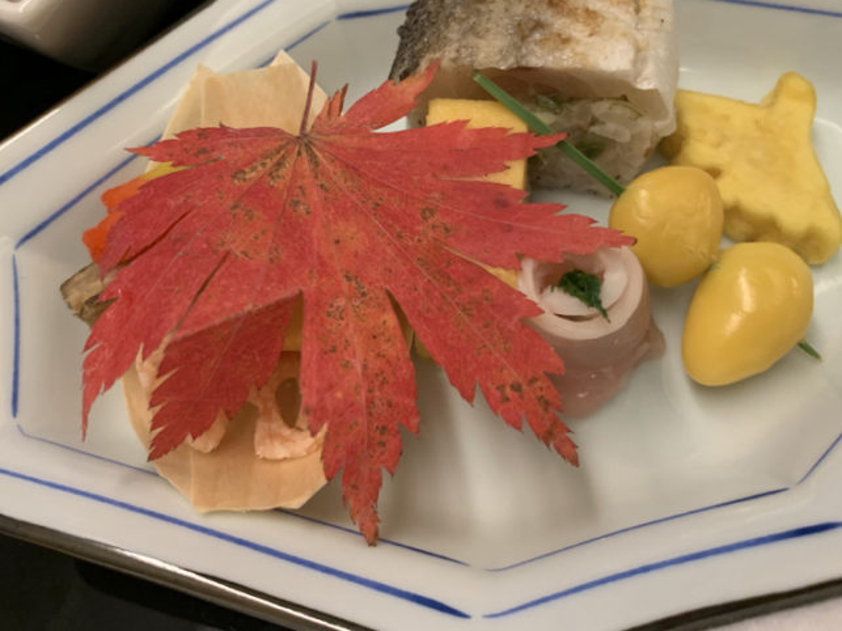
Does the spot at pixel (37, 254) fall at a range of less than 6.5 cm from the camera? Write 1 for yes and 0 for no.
0

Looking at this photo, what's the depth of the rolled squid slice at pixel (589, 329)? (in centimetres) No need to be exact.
14 cm

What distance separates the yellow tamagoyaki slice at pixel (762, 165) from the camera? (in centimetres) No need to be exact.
16 cm

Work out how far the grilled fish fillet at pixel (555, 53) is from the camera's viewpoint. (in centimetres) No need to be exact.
14 cm

